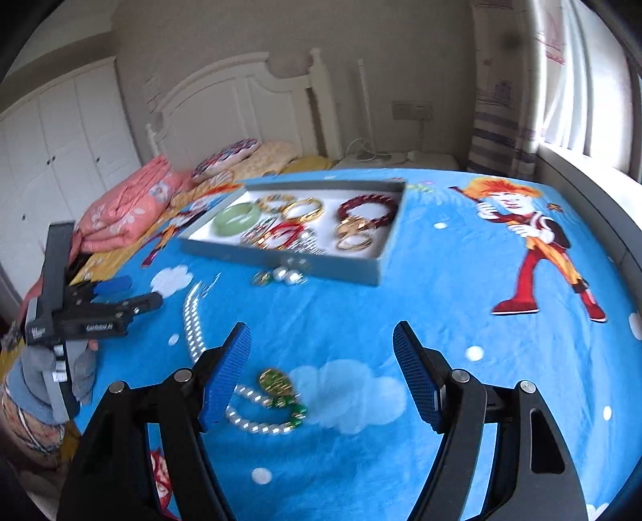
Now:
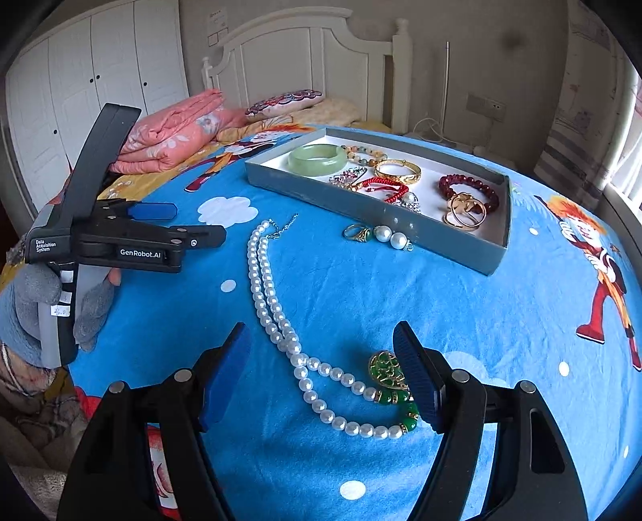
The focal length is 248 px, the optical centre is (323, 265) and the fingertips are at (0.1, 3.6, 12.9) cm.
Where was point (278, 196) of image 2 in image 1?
[207, 260]
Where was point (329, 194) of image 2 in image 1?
[239, 252]
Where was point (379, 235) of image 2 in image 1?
[276, 276]
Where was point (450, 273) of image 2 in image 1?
[337, 294]
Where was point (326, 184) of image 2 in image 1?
[235, 244]
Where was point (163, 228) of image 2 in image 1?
[112, 305]
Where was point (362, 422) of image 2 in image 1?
[260, 422]
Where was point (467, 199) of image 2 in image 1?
[355, 221]
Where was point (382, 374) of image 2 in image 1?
[271, 385]
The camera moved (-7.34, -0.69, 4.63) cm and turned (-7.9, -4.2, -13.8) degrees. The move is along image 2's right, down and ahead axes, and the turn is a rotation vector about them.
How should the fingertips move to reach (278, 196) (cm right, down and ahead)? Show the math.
Same point in image 1: (207, 260)
Lens distortion: too large to triangulate
Depth by eye: about 26.8 cm
Right of the camera: about -5.0 cm
Down from the camera: about -7.7 cm
From the fingertips = (right, down, depth) - fingertips = (-5.0, -7.7, 26.8) - (0.1, 3.6, 12.9) = (-5.1, -11.3, 13.9) cm
Between the fingers? no
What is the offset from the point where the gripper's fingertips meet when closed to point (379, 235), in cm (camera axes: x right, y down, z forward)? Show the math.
Same point in image 1: (276, 276)
Lens distortion: small
Without the rotation = (276, 276) rotated by (7.9, 4.2, 13.8) degrees = (297, 233)
Disparity in x = 297 - 379 = -82 px
Pixels from centre = 297 - 323 = -26 px
Depth = (focal length * move right - pixels from centre * move ahead) / disparity = (248 * (-7.34) - (-26) * 4.63) / (-82) = (-1820.32 - (-120.38)) / (-82) = -1699.94 / (-82) = 20.7 cm
Right of the camera: about 4.8 cm
Down from the camera: about -2.6 cm
From the fingertips = (right, down, depth) - fingertips = (4.8, -2.6, 20.7) - (0.1, 3.6, 12.9) = (4.7, -6.2, 7.8) cm
Between the fingers? no
